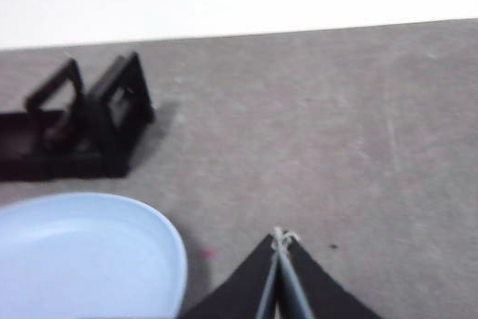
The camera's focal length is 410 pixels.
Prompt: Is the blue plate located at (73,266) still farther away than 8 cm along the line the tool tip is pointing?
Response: yes

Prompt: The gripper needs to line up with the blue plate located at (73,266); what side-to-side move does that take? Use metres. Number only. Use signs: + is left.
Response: +0.146

